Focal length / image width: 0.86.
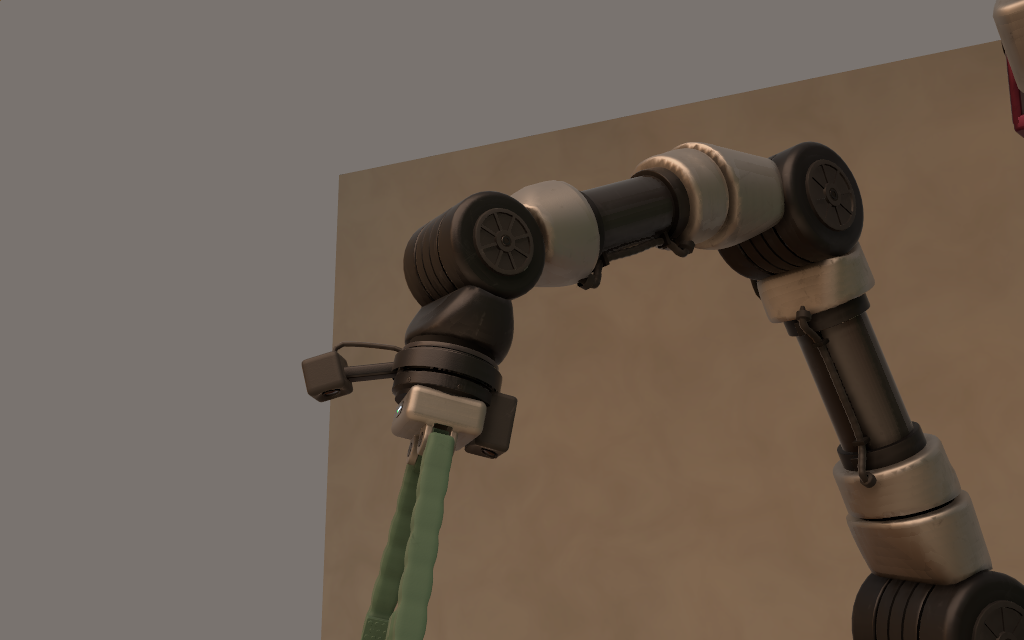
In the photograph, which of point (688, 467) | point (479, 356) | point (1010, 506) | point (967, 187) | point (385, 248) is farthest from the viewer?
point (385, 248)

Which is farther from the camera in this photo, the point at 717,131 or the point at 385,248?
the point at 385,248

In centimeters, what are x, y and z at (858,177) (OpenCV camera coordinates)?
(161.8, -66.5, 413.1)

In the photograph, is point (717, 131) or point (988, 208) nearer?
point (988, 208)

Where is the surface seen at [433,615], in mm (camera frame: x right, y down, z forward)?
(-433, 1629, 4877)

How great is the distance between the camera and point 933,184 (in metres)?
3.968

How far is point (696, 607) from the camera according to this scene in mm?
4189

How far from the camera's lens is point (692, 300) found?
174.48 inches

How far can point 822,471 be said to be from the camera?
4009 millimetres

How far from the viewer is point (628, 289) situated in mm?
4610

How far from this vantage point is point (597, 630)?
4408 mm

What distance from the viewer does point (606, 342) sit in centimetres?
462.4

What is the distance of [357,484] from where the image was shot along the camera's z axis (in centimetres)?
526.7

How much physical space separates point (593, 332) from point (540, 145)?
113.9 centimetres

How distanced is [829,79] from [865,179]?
54.1 cm

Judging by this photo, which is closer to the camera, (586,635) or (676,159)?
(676,159)

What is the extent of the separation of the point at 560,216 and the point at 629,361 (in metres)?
4.005

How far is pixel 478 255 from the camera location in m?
0.549

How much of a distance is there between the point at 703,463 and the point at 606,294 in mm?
1010

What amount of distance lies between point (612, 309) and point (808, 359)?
12.651ft

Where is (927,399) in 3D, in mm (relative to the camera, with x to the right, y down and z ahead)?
(1806, 345, 3845)

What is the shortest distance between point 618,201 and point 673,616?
3.955 metres

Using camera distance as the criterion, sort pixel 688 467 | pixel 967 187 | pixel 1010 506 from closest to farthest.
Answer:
pixel 1010 506, pixel 967 187, pixel 688 467
